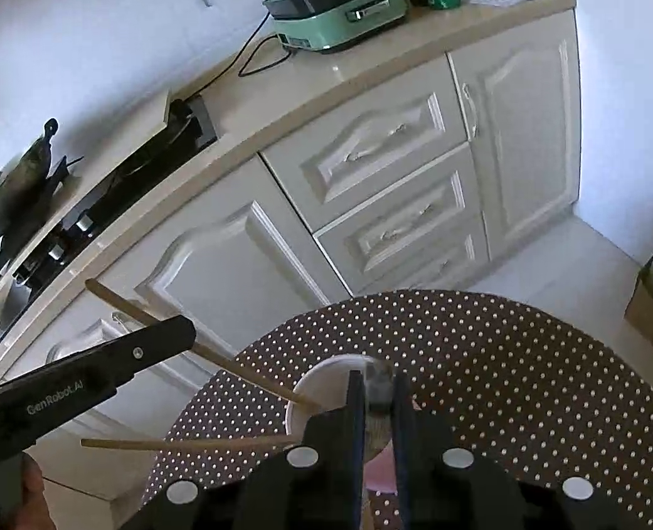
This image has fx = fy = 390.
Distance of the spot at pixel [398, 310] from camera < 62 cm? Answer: yes
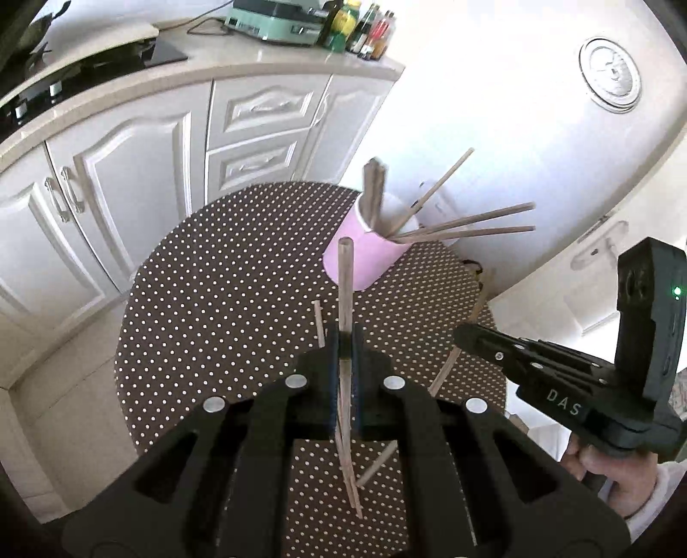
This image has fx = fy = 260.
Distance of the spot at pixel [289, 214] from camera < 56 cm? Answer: yes
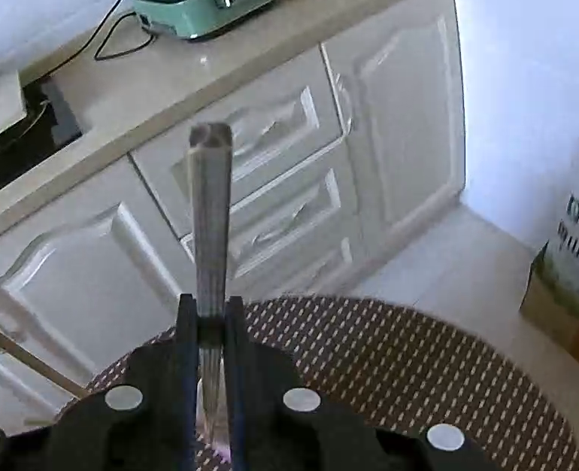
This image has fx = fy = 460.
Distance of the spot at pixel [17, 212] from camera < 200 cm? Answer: yes
